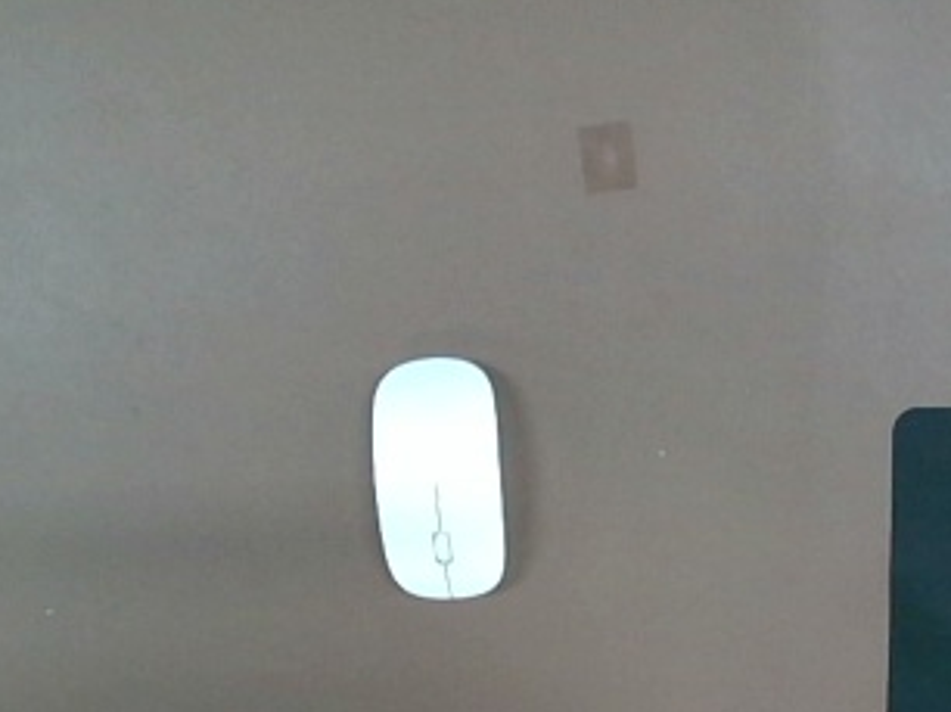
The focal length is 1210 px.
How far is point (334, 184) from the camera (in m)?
0.549
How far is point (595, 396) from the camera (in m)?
0.560
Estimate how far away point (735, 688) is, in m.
0.577
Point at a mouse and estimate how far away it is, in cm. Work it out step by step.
Position in the image: (439, 474)
Edges: (429, 358), (446, 600)
Span in pixels = sqrt((446 - 429)**2 + (600 - 358)**2) = 243 px
Actual span ~ 11.3 cm
Distance = focal length * actual span / span in pixels = 1210 * 11.3 / 243 = 56.3 cm
